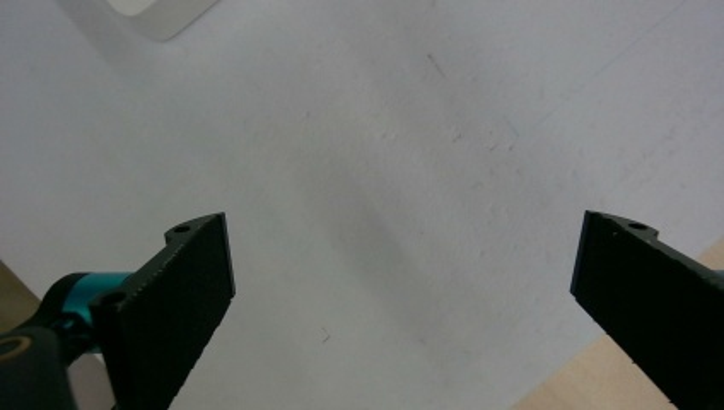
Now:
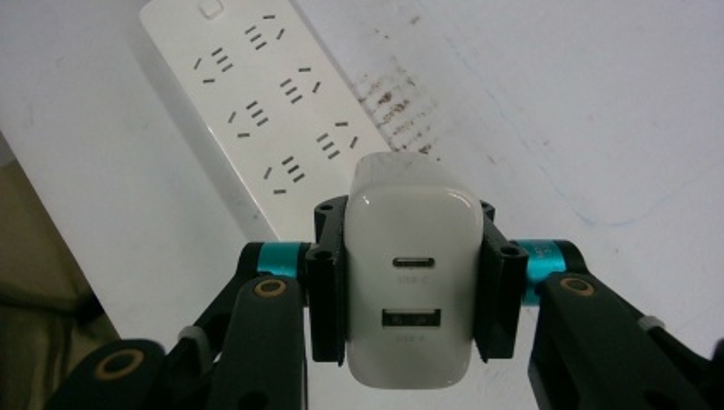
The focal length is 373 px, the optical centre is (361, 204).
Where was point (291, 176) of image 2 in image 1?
out of view
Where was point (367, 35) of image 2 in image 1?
out of view
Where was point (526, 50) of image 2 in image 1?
out of view
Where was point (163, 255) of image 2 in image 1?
out of view
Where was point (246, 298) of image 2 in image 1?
on the gripper
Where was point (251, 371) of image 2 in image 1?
on the gripper
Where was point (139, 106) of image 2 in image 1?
out of view
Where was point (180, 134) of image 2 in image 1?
out of view
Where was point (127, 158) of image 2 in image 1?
out of view
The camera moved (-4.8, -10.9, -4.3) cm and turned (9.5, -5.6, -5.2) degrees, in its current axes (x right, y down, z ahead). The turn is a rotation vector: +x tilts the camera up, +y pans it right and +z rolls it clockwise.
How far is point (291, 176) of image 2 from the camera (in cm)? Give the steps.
In image 1: out of view, so can't triangulate
Depth by eye ≈ 22.4 cm
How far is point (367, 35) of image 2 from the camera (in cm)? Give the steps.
In image 1: out of view, so can't triangulate
Depth by eye ≈ 25.9 cm
